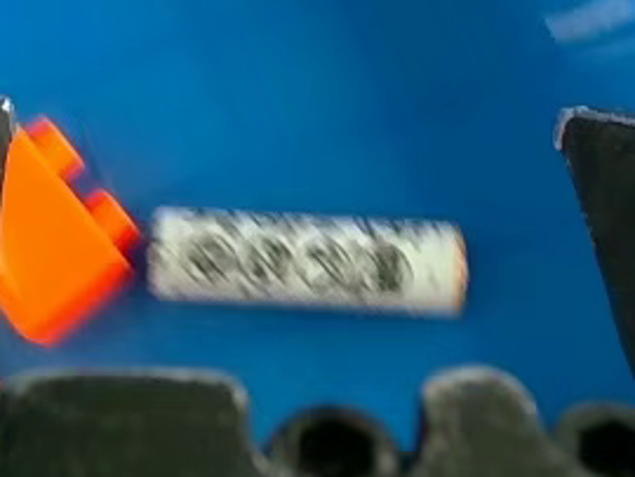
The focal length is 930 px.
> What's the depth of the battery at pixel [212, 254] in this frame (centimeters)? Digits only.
13.8
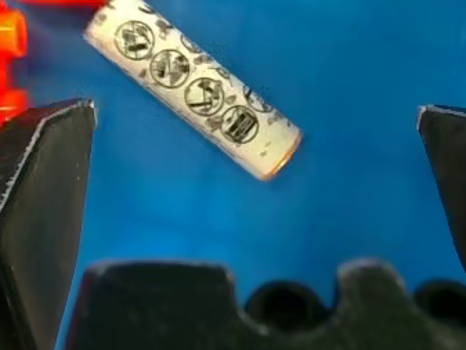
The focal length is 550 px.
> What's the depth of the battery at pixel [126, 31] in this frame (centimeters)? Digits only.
11.1
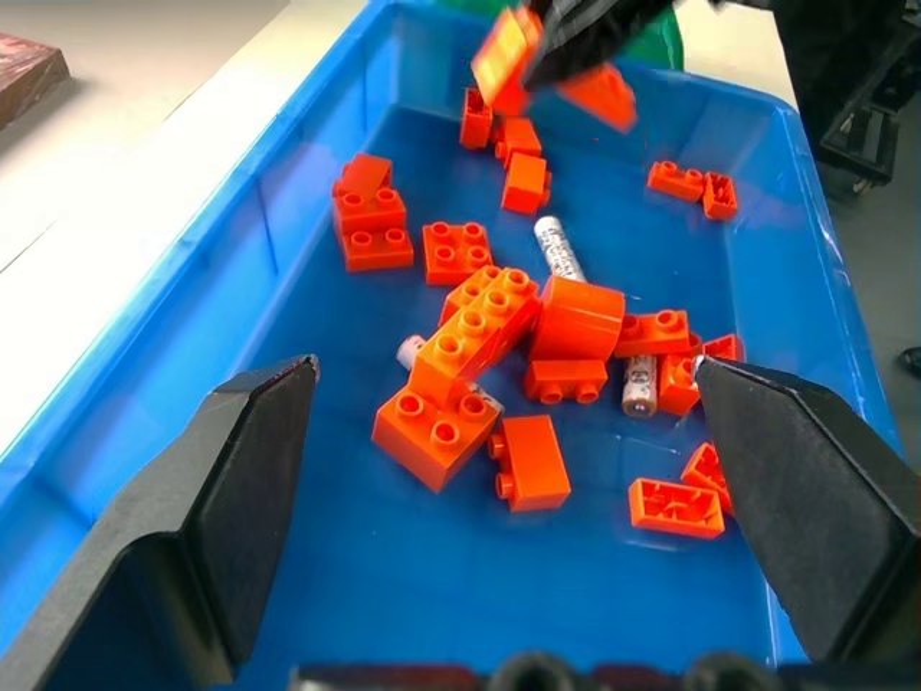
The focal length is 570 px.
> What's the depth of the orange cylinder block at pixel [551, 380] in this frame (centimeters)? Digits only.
21.3
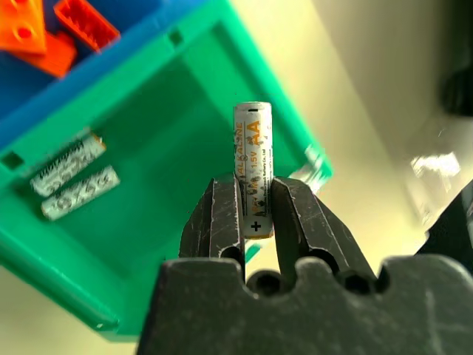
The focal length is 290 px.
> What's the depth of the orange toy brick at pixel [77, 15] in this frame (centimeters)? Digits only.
15.5
